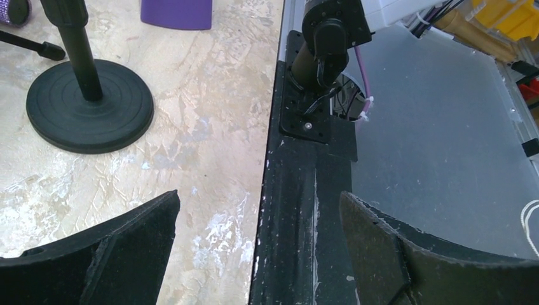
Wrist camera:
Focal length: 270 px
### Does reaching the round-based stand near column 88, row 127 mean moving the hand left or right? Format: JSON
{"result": "left"}

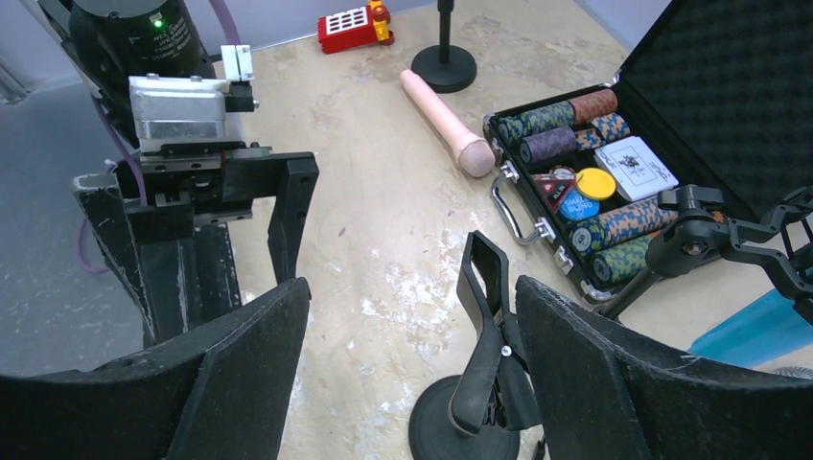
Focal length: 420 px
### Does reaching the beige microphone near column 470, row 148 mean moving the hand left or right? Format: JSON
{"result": "right"}

